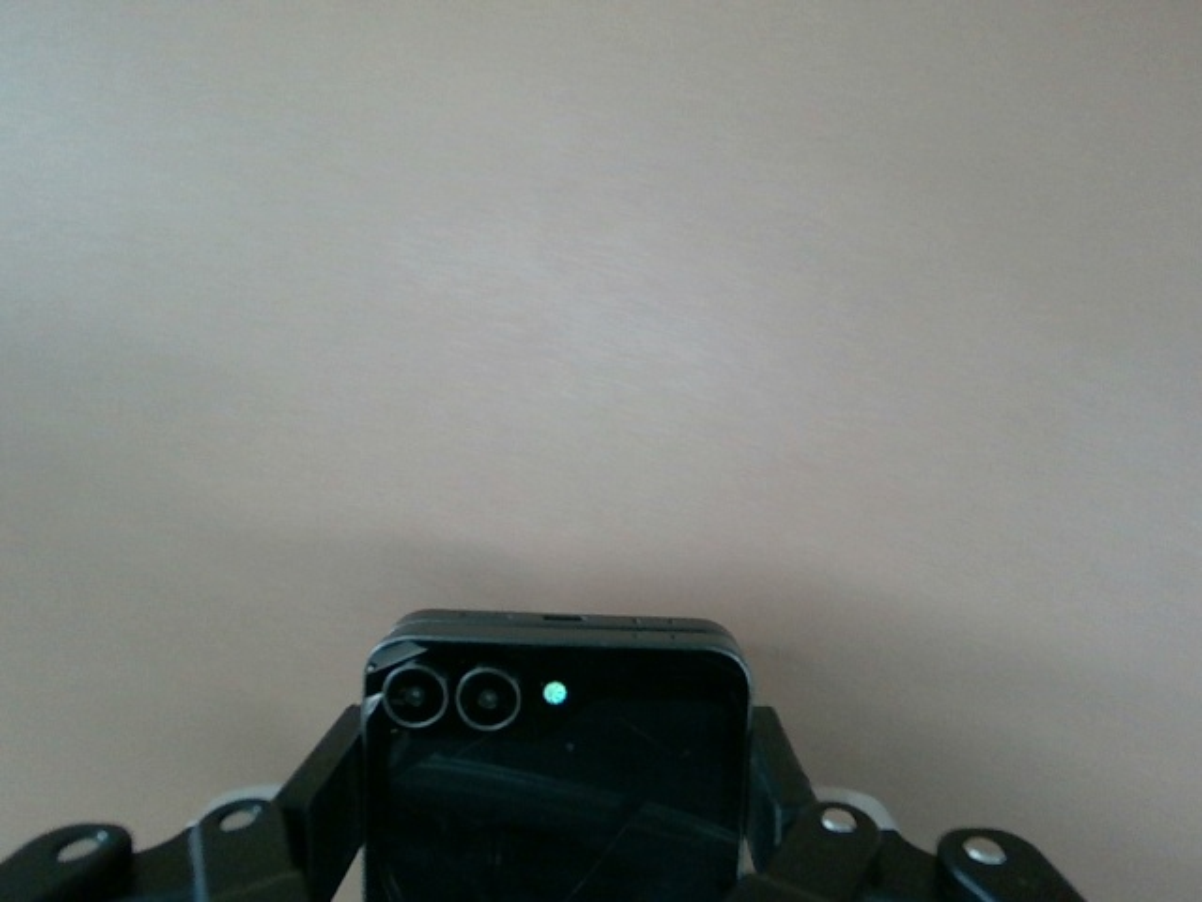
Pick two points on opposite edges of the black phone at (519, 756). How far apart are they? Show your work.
Real size ~ 7.0 cm
Edge pixels: (365, 756), (746, 756)
Apparent size = 746 - 365 = 381 px
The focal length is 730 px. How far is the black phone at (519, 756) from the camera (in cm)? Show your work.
Distance = focal length * real size / apparent size = 730 * 7.0 / 381 = 13.4 cm
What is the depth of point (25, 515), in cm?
24.0
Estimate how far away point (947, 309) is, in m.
0.214
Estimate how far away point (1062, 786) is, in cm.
21.2
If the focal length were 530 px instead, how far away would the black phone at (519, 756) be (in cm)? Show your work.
Distance = focal length * real size / apparent size = 530 * 7.0 / 381 = 9.7 cm
